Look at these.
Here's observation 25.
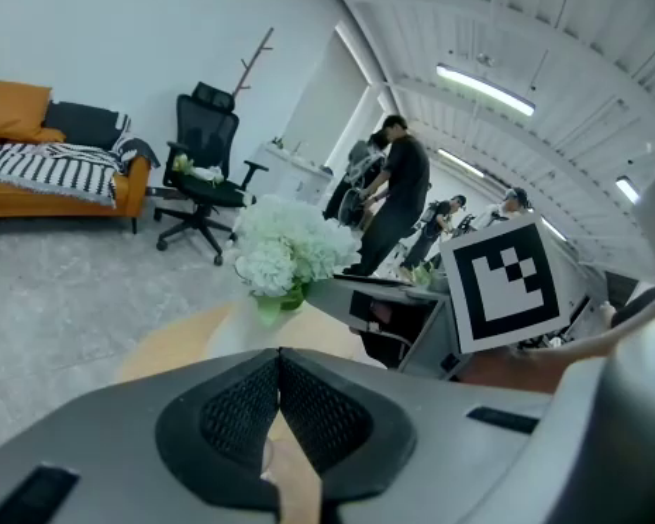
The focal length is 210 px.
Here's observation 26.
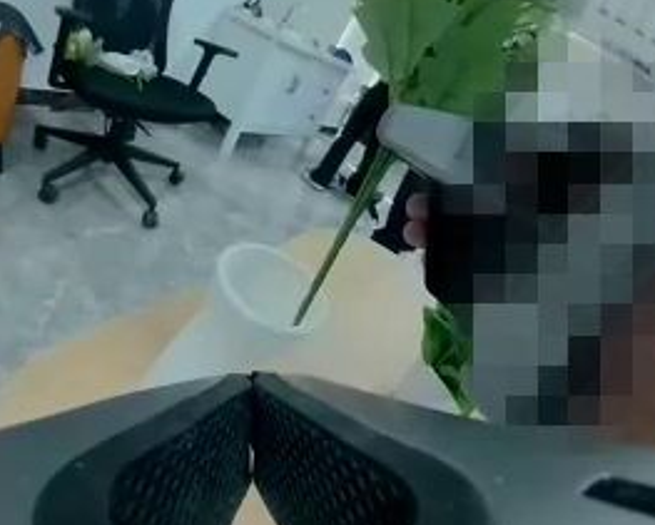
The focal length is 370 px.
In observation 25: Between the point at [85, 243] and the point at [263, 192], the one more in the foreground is the point at [85, 243].
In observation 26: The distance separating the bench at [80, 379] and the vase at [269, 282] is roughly 0.25 metres.
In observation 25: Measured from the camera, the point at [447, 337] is 0.13 metres away.
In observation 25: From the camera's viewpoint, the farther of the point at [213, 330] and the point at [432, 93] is the point at [432, 93].
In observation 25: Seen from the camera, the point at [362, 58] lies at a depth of 2.40 metres.
